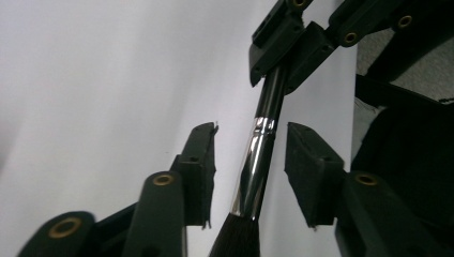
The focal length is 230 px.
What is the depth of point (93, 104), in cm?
21.7
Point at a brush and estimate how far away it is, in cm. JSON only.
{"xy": [229, 242], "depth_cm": 7.8}
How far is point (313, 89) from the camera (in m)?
0.24
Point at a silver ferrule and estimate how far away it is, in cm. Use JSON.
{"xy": [247, 197], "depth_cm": 9.4}
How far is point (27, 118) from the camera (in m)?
0.21
